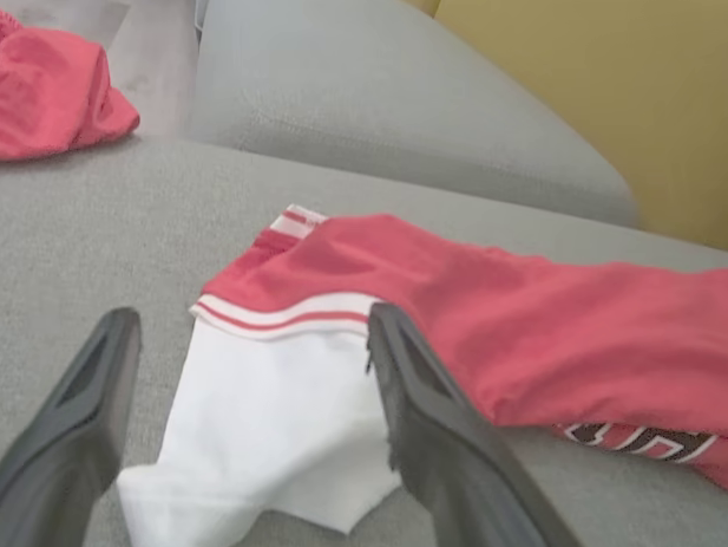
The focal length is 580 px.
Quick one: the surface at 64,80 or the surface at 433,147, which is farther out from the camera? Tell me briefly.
The surface at 433,147.
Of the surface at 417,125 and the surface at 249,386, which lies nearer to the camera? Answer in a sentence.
Pretty sure it's the surface at 249,386.
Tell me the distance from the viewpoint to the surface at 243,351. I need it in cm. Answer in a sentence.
It's about 23.2cm away.
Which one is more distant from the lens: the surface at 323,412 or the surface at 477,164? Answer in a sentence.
My answer is the surface at 477,164.
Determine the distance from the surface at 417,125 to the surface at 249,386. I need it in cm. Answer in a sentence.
It's about 55.1cm.
